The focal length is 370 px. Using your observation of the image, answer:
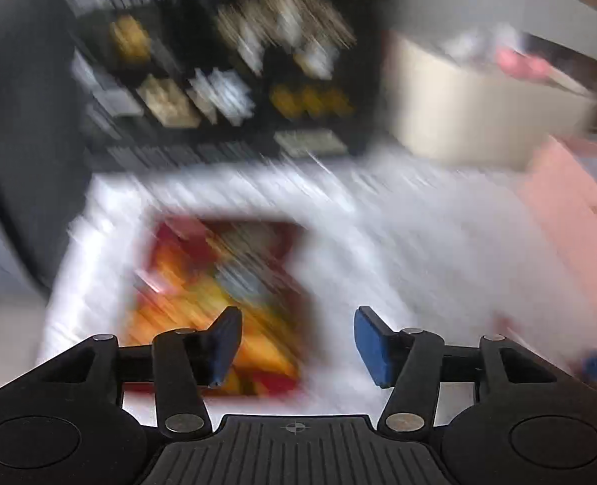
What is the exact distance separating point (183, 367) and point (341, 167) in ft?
0.74

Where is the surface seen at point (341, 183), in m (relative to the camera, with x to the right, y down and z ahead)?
(0.031, -0.043, 0.271)

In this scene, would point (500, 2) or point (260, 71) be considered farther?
point (500, 2)

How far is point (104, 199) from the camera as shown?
24.7 centimetres

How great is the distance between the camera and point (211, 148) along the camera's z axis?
0.872ft

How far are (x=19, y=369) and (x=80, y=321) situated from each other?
763mm

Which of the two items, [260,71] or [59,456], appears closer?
[59,456]

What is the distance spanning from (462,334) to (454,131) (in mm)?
180

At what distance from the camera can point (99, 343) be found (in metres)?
0.09

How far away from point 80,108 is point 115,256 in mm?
121

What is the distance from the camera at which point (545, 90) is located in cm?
26.0

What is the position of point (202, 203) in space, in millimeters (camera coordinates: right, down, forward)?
(-65, -26, 247)

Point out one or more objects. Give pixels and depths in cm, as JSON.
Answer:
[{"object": "pink box", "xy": [593, 239], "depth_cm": 21.5}, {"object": "large black snack bag", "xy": [218, 79], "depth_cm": 24.3}]

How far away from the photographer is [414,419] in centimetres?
6.2

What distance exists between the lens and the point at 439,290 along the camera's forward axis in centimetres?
21.2

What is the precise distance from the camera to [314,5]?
0.23 metres

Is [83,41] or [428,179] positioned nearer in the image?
[83,41]

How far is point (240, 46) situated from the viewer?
9.22 inches
